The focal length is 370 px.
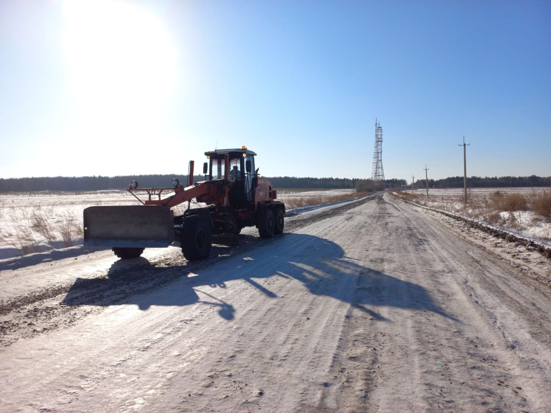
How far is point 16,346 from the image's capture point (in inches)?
159

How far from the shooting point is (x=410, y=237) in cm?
1284

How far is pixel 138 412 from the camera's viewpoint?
2818 mm

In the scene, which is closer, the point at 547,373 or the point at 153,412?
the point at 153,412

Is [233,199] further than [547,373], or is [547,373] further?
[233,199]

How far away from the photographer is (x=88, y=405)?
9.62 ft

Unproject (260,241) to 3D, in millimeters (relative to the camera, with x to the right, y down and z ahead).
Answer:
(-495, 1183, 12375)

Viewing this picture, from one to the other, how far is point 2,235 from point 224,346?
12.4 meters

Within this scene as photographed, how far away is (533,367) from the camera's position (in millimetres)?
3531

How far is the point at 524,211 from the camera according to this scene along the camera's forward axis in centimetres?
1975

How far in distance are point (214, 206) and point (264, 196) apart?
3068mm

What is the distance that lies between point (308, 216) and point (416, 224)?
23.7ft

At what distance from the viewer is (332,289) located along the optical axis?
6.31 meters

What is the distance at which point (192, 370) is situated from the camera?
3479 millimetres

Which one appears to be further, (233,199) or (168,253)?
(233,199)

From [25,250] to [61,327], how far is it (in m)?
6.58

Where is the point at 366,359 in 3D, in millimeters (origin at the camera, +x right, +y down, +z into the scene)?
(905, 1521, 3693)

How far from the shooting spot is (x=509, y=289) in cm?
630

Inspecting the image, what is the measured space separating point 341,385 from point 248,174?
9.98 metres

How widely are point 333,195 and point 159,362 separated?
72.0 metres

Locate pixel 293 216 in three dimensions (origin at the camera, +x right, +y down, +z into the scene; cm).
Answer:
(116, 64, 2350)

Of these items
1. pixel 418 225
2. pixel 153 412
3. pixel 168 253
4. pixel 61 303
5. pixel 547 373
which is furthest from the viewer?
pixel 418 225

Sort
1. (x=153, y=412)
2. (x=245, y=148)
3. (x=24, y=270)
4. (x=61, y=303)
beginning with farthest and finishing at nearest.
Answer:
(x=245, y=148)
(x=24, y=270)
(x=61, y=303)
(x=153, y=412)
